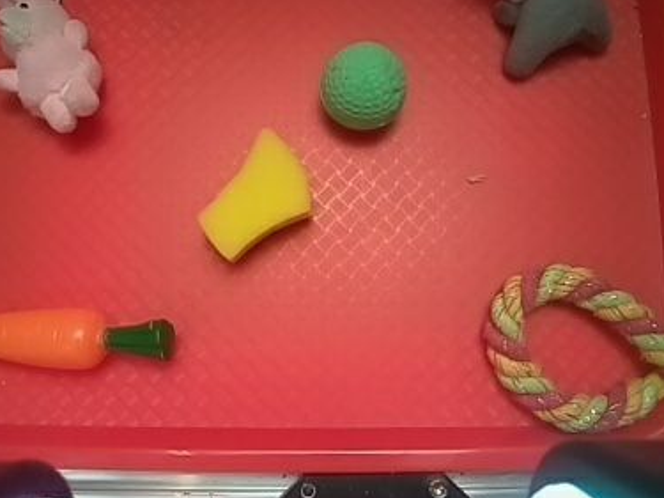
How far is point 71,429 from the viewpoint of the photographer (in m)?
0.277

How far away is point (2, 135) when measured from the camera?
30.2 centimetres

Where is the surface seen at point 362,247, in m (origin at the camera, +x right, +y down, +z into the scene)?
(0.015, -0.001, 0.299)

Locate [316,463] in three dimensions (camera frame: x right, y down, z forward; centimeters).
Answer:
(-0.7, 10.0, 26.8)

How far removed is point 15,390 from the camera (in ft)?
0.922

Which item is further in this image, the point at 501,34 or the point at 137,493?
the point at 501,34

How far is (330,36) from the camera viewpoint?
0.316m

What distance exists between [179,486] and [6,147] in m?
0.200

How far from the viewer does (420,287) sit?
11.69 inches

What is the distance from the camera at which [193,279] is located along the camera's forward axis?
29.4 cm

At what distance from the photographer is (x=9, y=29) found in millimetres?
280

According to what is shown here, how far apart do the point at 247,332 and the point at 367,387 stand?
6.6cm

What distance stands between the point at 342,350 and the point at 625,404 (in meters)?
0.139

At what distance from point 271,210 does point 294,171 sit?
2.1 centimetres

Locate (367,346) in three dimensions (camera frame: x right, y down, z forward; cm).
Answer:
(1.8, 4.8, 29.2)

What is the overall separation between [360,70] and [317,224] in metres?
0.077

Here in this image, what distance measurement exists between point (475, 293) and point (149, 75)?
20.5cm

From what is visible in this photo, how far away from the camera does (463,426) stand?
0.287 metres

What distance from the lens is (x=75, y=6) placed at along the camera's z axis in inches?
12.39
